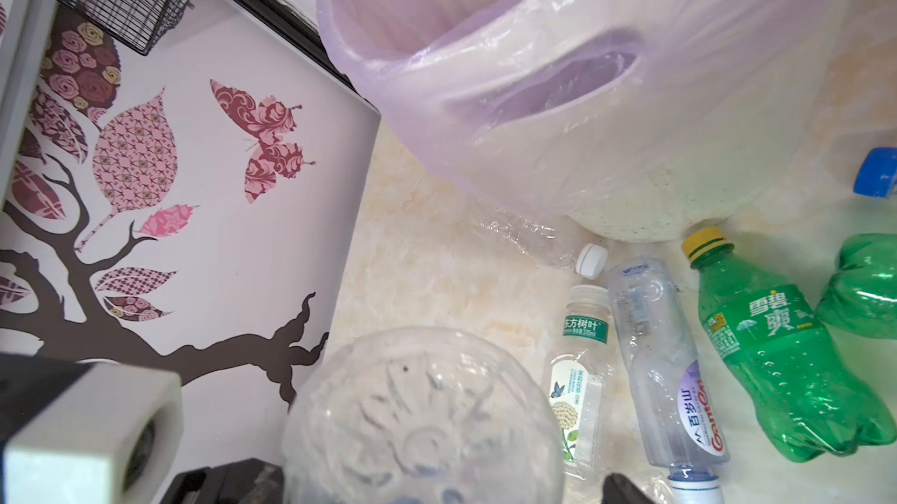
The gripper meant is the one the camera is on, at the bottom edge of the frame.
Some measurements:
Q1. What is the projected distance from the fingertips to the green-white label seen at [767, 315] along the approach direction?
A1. 14.7 centimetres in the pointing direction.

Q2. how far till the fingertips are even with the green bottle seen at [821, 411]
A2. 10.2 centimetres more.

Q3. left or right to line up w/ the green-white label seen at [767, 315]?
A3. Right, as far as I can tell.

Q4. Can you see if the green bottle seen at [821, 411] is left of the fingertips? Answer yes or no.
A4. No

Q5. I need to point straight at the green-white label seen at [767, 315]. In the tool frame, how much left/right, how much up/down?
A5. Move the gripper 22.2 centimetres right and 3.7 centimetres down.

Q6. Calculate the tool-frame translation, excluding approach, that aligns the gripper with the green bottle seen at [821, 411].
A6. The sideways and vertical offset from the gripper's axis to the green bottle seen at [821, 411] is 23.4 centimetres right and 7.5 centimetres down.

